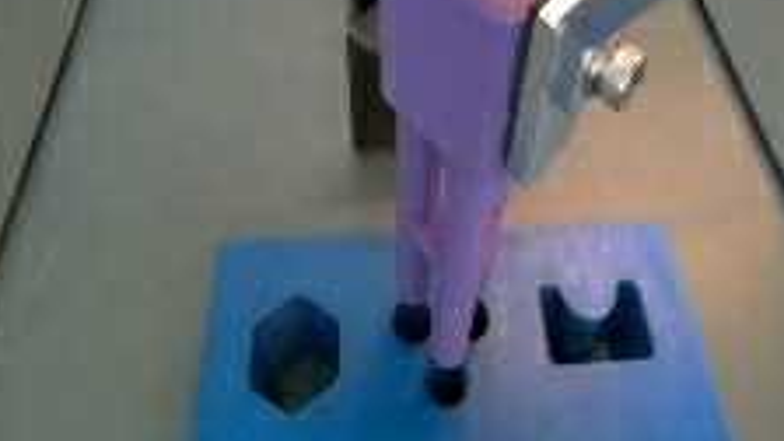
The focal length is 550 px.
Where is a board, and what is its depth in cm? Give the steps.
Pixel: (715, 439)
Opposite edges: (194, 420), (722, 420)
Span in the image = 722 - 194 = 528 px
True span ≈ 22.8 cm
Depth = focal length · true span / span in the image = 550 · 22.8 / 528 = 23.8 cm
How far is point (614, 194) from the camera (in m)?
0.36
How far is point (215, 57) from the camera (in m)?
0.41
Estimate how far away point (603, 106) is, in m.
0.39
